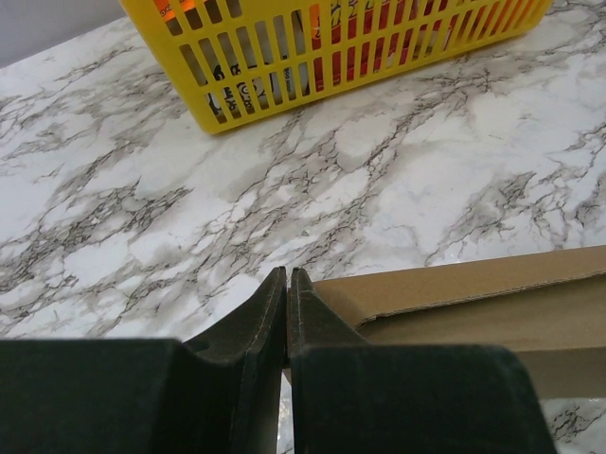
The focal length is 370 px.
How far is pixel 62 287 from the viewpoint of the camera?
308 millimetres

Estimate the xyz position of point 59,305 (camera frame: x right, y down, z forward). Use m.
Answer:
(-0.202, 0.060, 0.300)

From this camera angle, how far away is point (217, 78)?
31.2cm

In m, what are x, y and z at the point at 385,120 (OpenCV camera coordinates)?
(0.079, -0.110, 0.366)

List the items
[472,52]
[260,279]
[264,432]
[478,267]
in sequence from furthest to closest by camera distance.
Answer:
1. [472,52]
2. [260,279]
3. [478,267]
4. [264,432]

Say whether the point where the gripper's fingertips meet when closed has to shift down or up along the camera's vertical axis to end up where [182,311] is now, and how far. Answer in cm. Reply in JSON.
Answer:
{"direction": "down", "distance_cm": 4.4}

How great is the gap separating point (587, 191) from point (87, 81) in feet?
1.751

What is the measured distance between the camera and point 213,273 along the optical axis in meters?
0.302

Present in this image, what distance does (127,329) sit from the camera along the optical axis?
285 mm

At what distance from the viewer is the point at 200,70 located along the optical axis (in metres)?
0.298

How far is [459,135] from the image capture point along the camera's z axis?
0.349m

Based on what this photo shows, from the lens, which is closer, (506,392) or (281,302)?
(506,392)

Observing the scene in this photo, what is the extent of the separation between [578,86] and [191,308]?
42.2 centimetres

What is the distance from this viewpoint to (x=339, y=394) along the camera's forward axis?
0.031 m

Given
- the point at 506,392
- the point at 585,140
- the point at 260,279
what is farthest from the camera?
the point at 585,140

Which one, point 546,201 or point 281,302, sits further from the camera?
point 546,201

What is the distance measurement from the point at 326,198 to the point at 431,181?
94mm

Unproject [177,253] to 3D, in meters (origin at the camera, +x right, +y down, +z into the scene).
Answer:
(-0.109, 0.018, 0.314)

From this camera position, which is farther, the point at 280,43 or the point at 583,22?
the point at 583,22

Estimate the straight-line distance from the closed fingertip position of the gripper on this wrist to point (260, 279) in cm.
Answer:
15.1

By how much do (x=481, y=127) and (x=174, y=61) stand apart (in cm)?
27.8

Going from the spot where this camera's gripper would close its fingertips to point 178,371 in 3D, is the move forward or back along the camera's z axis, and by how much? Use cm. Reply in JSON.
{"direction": "back", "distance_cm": 11.4}

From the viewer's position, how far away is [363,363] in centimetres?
3.3

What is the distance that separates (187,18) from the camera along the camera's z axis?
25.7 cm

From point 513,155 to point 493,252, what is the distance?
0.103m

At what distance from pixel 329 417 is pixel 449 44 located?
42.2 cm

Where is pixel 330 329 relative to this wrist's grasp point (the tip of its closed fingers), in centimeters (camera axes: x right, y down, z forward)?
(1.2, 0.4, -6.3)
